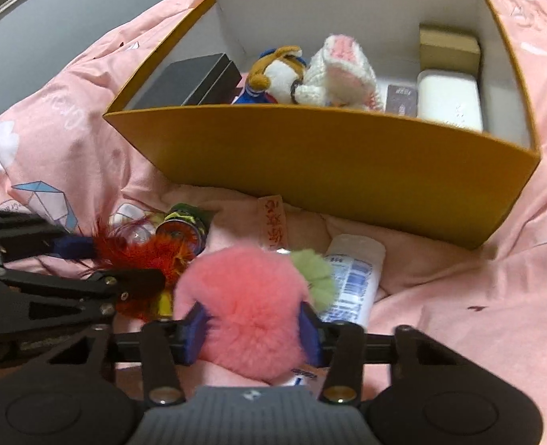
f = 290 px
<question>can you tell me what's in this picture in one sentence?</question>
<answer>a black gripper is over a printed pink cloth with a fluffy pink ball, a white tube with blue print and some small toys on it, next to an open orange-yellow box holding crocheted toys and other small items.</answer>
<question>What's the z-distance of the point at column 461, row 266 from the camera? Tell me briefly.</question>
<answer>6.5 inches.</answer>
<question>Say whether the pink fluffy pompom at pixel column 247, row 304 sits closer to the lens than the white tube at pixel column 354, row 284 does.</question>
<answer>yes</answer>
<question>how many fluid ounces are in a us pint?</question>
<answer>there are 16 us fluid ounces in a us pint.</answer>
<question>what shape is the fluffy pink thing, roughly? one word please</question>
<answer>round</answer>
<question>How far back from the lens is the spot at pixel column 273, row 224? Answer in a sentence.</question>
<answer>The camera is 9.1 inches from the spot at pixel column 273, row 224.</answer>
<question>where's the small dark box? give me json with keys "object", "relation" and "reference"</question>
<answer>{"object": "small dark box", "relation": "in", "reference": "orange-yellow box"}</answer>
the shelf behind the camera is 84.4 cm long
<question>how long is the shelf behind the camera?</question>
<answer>84.4 cm</answer>
